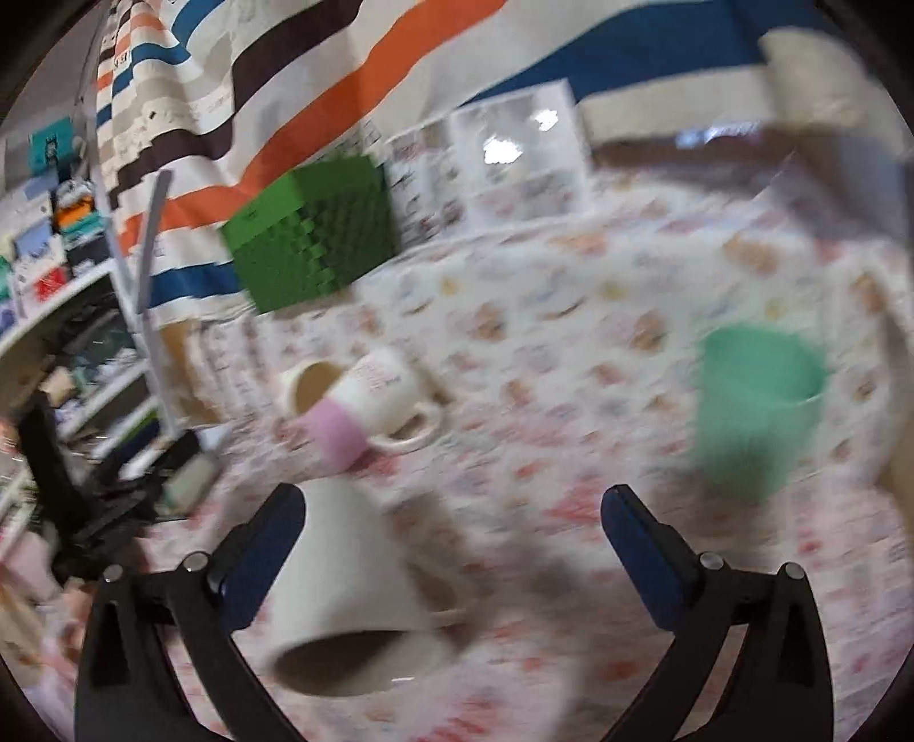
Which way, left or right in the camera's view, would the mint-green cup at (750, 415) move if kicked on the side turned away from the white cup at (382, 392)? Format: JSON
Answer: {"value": "left"}
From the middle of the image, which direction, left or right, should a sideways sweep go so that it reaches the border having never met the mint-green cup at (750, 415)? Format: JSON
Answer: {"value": "left"}
